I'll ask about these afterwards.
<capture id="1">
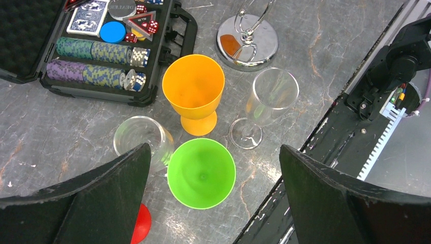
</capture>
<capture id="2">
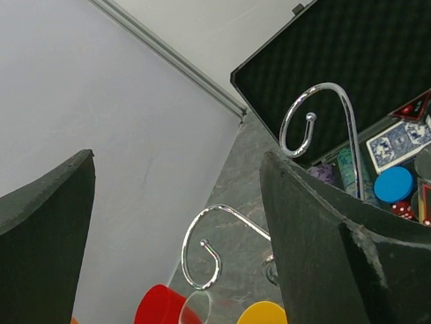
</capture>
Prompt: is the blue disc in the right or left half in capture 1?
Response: left

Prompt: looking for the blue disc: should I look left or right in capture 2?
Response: right

